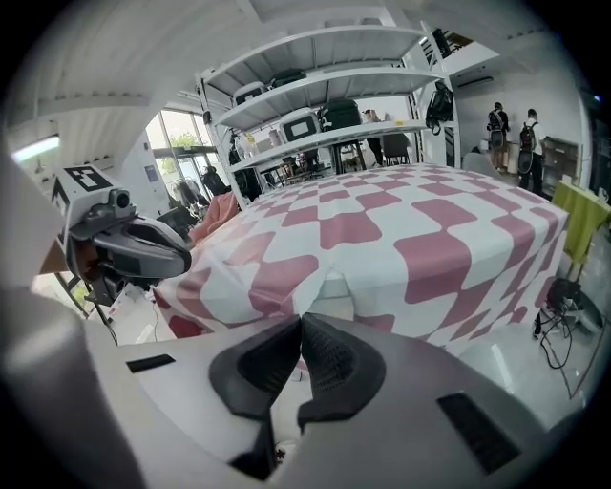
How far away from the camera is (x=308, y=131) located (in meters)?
0.94

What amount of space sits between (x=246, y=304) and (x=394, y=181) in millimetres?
390

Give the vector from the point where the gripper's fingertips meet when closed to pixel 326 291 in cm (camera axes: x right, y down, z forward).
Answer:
(2.6, -1.2, 0.8)

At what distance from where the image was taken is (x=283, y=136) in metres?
0.97

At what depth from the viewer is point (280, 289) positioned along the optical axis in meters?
0.12

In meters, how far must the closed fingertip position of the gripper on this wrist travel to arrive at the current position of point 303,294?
0.01

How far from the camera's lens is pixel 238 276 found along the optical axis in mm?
149

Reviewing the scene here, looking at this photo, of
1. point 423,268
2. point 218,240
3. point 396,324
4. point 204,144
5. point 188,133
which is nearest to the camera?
point 423,268

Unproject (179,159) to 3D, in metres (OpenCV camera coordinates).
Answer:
(-4.073, -2.677, 3.467)

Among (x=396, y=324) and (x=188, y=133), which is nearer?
(x=396, y=324)

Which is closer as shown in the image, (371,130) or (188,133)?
(371,130)

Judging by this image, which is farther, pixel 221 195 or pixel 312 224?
pixel 221 195

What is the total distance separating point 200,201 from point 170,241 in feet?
16.32

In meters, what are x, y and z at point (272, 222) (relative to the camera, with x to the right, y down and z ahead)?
(-0.061, -0.039, 0.280)

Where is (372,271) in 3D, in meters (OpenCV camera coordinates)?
(0.054, 0.024, 0.106)

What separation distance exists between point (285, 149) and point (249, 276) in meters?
1.09

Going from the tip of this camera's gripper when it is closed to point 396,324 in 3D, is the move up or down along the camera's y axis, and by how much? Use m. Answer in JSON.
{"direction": "down", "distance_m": 0.036}

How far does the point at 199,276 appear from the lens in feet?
0.55

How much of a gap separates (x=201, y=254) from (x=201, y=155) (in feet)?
21.51

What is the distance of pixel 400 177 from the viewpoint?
336 millimetres

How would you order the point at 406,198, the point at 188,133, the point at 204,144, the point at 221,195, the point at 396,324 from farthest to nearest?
the point at 204,144
the point at 188,133
the point at 221,195
the point at 406,198
the point at 396,324

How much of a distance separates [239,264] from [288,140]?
1149mm

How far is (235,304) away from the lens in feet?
0.44

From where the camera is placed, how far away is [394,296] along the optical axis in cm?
10.5

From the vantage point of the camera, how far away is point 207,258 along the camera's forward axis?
0.21 m

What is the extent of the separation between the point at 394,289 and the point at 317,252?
0.08 metres

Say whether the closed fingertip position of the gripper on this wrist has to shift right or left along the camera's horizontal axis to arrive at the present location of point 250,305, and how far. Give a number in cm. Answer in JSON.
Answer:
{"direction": "left", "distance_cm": 4.4}
